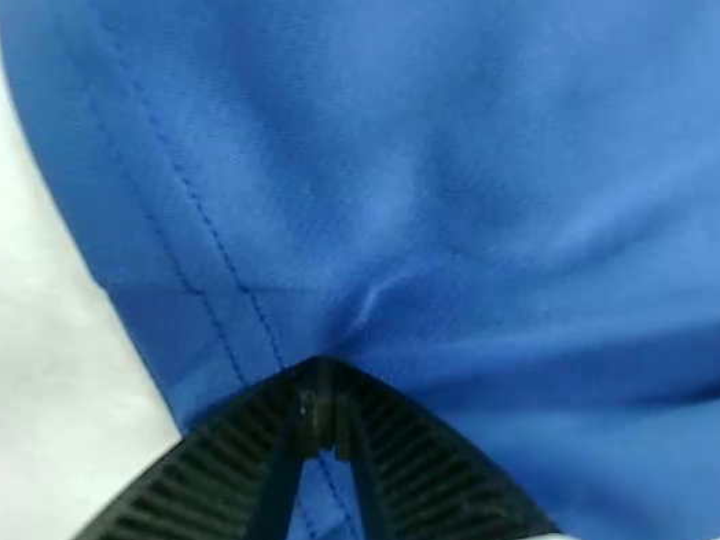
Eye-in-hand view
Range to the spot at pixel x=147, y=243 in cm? 10.7 centimeters
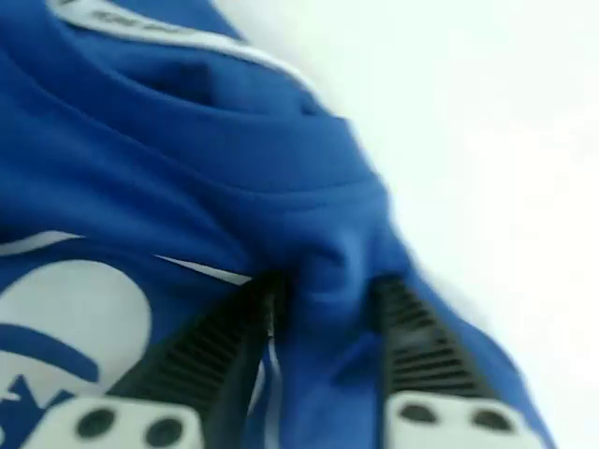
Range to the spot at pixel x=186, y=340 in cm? 9.7 centimeters
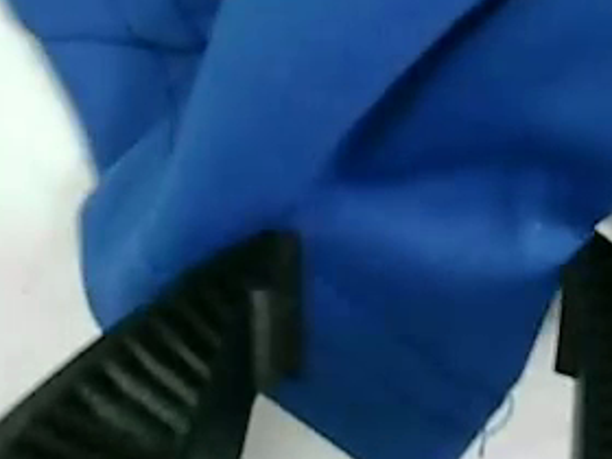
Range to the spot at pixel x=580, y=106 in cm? 11.2 centimeters
